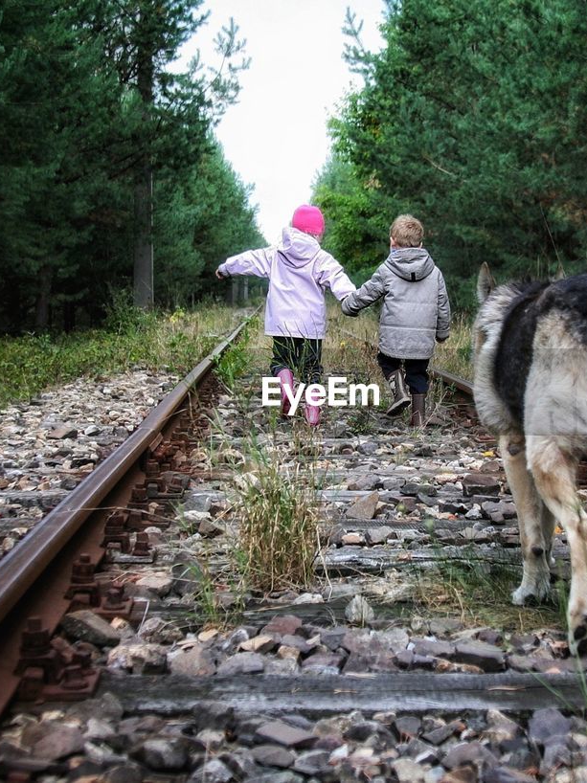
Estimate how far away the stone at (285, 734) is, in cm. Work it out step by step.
Edges: (258, 726), (310, 742)
True size ≈ 14.2 cm
Size in pixels = √((310 - 258)² + (742 - 726)²) = 54 px
Focal length ≈ 970 px
Distance = focal length · true size / size in pixels = 970 · 14.2 / 54 = 255.1 cm
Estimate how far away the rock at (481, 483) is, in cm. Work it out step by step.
Edges: (462, 487), (501, 484)
True size ≈ 23.1 cm
Size in pixels = √((501 - 462)² + (487 - 484)²) = 39 px
Distance = focal length · true size / size in pixels = 970 · 23.1 / 39 = 574.5 cm
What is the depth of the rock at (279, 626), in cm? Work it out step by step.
Edges: (262, 628), (302, 625)
True size ≈ 14.0 cm
Size in pixels = √((302 - 262)² + (628 - 625)²) = 40 px
Distance = focal length · true size / size in pixels = 970 · 14.0 / 40 = 339.5 cm
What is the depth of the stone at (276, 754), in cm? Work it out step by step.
Edges: (250, 750), (295, 758)
True size ≈ 11.7 cm
Size in pixels = √((295 - 250)² + (758 - 750)²) = 46 px
Distance = focal length · true size / size in pixels = 970 · 11.7 / 46 = 246.7 cm
